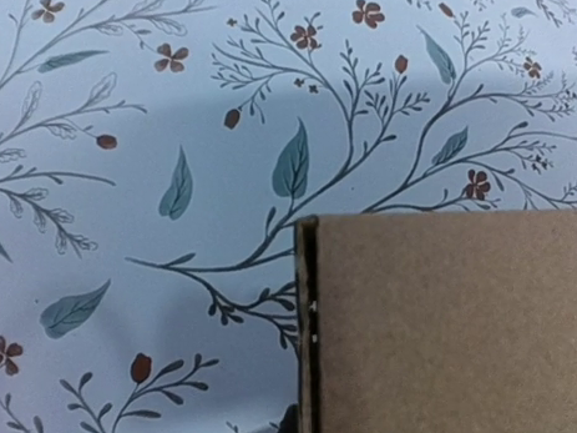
Q: If you covered the half of the photo that doesn't show the part of the leaf-and-flower patterned cloth located at [157, 86], which half would stay visible, right or left?
A: left
Q: Which way should the camera pan to push the leaf-and-flower patterned cloth located at [157, 86] out of the frame as quickly as possible: right or left?
A: right
